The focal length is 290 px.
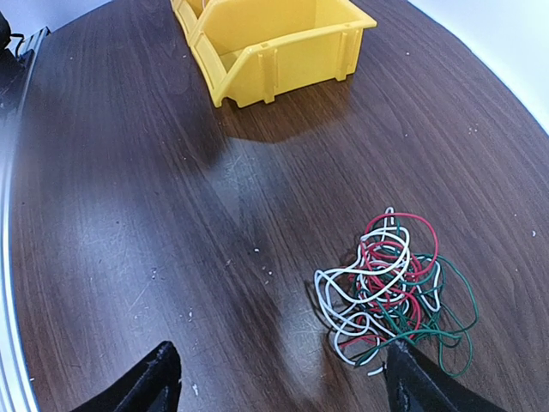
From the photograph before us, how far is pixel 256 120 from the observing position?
0.953ft

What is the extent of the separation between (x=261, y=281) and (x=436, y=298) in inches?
5.69

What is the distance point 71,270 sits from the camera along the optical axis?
0.746ft

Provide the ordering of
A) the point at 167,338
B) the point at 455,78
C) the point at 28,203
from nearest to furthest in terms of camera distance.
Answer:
the point at 167,338 → the point at 28,203 → the point at 455,78

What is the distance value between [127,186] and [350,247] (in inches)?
8.58

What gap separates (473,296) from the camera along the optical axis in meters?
0.21

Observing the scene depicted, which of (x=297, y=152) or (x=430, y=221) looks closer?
(x=430, y=221)

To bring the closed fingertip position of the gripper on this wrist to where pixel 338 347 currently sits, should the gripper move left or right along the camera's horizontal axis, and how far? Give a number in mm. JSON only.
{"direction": "right", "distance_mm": 44}

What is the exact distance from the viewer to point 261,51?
230 millimetres

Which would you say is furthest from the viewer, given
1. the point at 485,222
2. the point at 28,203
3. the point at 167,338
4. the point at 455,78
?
the point at 455,78

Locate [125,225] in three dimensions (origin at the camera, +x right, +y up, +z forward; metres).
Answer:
(-0.143, -0.020, 0.246)

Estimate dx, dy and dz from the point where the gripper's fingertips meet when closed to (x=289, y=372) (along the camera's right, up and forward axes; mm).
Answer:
(7, -72, 102)

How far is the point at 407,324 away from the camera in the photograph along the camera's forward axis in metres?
0.20

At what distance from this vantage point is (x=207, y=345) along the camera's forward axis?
20.3cm

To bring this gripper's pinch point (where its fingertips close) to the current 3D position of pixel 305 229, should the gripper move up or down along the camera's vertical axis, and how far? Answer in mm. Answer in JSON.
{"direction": "up", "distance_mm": 33}

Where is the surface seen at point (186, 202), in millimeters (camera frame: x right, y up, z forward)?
(-83, 1, 254)

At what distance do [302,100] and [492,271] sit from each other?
0.855 ft

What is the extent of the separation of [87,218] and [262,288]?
19.0 centimetres

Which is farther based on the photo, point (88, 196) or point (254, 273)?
point (88, 196)

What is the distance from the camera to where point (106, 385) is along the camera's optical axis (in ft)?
0.61

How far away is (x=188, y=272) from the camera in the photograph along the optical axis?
0.23m

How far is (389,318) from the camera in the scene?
0.641ft

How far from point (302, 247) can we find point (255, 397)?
0.13 meters

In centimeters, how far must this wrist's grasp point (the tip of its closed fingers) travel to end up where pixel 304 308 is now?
12.6

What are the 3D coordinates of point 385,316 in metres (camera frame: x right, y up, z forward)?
(0.080, -0.083, 0.196)

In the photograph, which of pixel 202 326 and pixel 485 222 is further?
pixel 485 222

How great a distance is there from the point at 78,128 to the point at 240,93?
21.8cm
